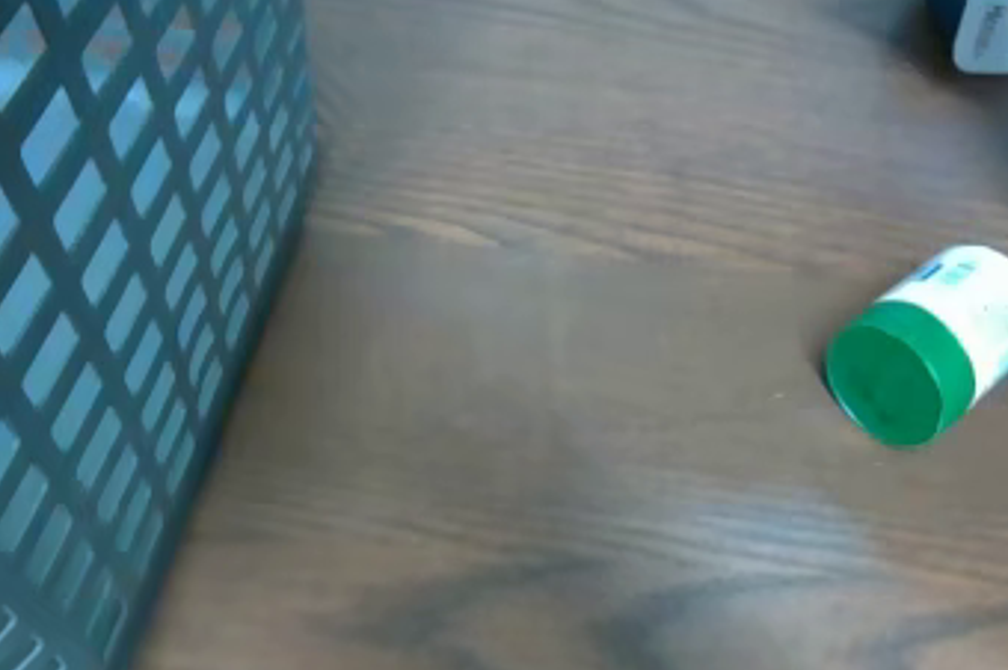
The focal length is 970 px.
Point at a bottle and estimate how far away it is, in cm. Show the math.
Location: (947, 333)
Endpoints: (891, 292), (983, 397)
Apparent size = sqrt((983 - 891)**2 + (397 - 292)**2) = 140 px
Physical size ~ 6.2 cm
Depth = focal length * physical size / apparent size = 970 * 6.2 / 140 = 43.0 cm
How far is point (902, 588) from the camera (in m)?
0.433
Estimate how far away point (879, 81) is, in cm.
61.5
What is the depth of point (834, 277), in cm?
52.3
